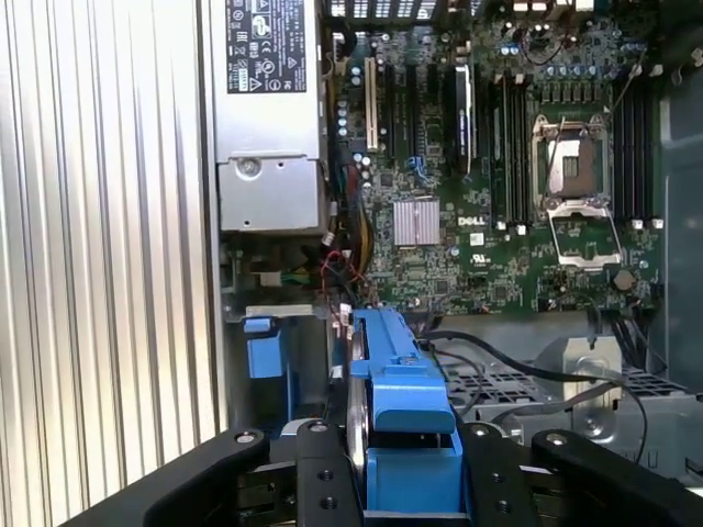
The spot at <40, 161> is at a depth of 45.2 centimetres.
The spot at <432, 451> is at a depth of 9.6 centimetres.
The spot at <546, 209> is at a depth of 43.4 centimetres.
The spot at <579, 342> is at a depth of 36.0 centimetres.
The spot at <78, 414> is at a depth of 45.3 centimetres.
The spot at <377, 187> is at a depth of 43.6 centimetres.
